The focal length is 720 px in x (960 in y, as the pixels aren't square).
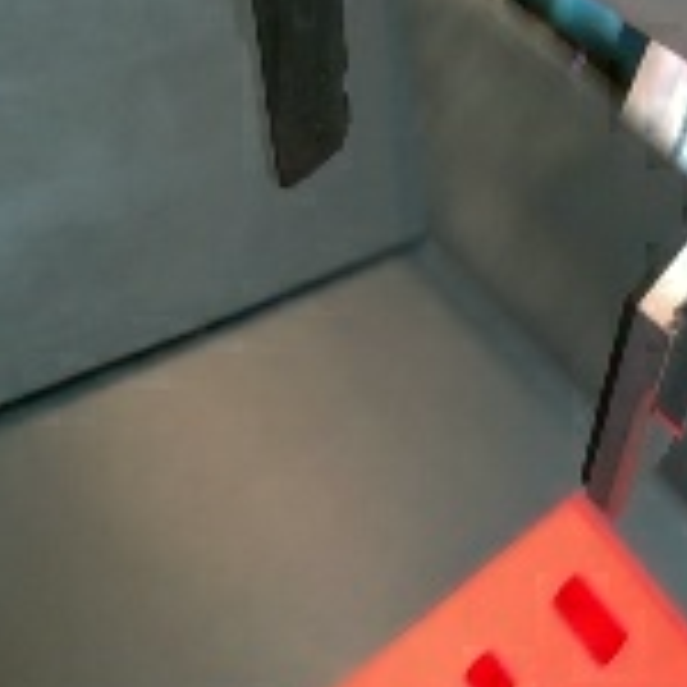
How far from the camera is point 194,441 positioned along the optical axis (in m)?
0.41

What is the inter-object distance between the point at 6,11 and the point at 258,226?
0.17 metres

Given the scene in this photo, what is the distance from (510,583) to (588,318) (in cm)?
24.1

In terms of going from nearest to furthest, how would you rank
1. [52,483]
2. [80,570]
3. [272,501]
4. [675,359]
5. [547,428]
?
[675,359], [80,570], [52,483], [272,501], [547,428]

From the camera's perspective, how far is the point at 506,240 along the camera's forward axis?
1.875 feet

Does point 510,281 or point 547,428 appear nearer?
point 547,428

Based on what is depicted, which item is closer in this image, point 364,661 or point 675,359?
point 675,359

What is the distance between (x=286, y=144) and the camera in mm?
164

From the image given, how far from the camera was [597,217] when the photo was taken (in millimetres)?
525

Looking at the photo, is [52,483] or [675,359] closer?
[675,359]

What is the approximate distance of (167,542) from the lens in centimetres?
36.7

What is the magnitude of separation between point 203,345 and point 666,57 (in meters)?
0.37

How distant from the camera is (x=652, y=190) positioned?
0.50 m

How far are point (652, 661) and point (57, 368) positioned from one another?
1.097 ft

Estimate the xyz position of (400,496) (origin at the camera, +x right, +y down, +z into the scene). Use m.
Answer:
(0.035, 0.070, 0.429)

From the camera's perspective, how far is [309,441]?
0.44 m

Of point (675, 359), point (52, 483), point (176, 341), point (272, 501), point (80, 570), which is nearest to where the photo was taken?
point (675, 359)

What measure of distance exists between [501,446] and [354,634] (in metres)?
0.17

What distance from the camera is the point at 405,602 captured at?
1.255 feet

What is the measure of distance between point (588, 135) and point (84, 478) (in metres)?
0.39

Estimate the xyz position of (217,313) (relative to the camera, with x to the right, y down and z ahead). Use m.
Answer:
(-0.080, -0.013, 0.473)

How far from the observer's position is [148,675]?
32.2 centimetres

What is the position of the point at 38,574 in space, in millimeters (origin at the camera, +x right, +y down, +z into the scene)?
(-140, 81, 338)
